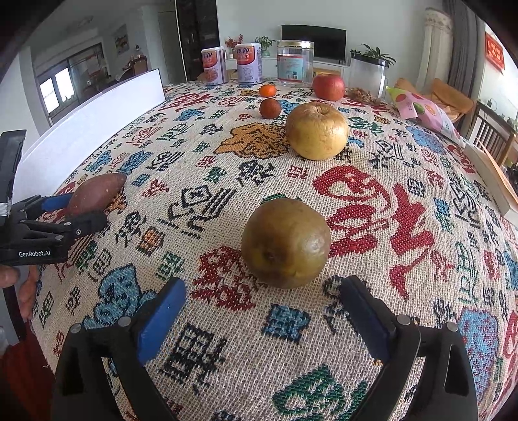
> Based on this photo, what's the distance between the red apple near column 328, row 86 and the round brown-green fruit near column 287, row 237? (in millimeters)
367 mm
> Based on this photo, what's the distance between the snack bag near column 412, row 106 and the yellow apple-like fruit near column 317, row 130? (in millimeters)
323 mm
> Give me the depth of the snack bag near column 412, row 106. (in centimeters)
It's about 26.6 cm away.
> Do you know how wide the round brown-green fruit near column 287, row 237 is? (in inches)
Around 1.8 in across.
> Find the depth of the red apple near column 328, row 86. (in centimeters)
Roughly 30.7 cm.
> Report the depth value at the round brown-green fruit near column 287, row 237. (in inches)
Roughly 3.6 in.
